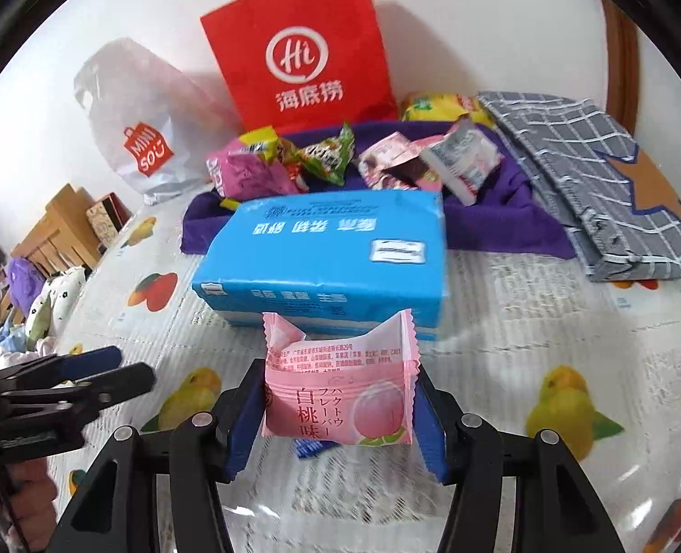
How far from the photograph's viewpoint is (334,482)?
11.8 cm

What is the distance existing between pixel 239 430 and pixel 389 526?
0.099m

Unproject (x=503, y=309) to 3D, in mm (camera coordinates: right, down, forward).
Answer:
(111, 21, 168)

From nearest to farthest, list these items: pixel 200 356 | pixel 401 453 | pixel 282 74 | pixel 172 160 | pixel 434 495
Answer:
pixel 434 495
pixel 401 453
pixel 200 356
pixel 282 74
pixel 172 160

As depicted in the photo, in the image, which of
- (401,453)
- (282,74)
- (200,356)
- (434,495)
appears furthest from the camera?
(282,74)

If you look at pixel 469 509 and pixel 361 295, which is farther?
pixel 361 295

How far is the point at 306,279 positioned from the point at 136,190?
1.595 feet

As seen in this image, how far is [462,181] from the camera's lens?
8.79 inches

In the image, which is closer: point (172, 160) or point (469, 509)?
point (469, 509)

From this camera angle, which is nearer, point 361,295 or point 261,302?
point 361,295

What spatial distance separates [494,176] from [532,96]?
10.05 inches

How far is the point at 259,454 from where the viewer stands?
0.135 m

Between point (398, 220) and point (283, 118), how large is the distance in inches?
12.29

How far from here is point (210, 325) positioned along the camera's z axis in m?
0.211

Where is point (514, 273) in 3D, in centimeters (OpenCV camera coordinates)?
(13.2, -0.4, 18.3)

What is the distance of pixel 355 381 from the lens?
9.1 cm

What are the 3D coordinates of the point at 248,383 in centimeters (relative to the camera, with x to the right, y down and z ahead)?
(-3.2, 3.7, 8.9)

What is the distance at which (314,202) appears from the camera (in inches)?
7.12

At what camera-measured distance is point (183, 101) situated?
1.038ft

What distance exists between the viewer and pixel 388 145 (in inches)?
10.15

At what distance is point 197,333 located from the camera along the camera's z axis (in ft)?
0.685

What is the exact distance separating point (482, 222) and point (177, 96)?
43.6 centimetres

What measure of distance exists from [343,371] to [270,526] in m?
0.110
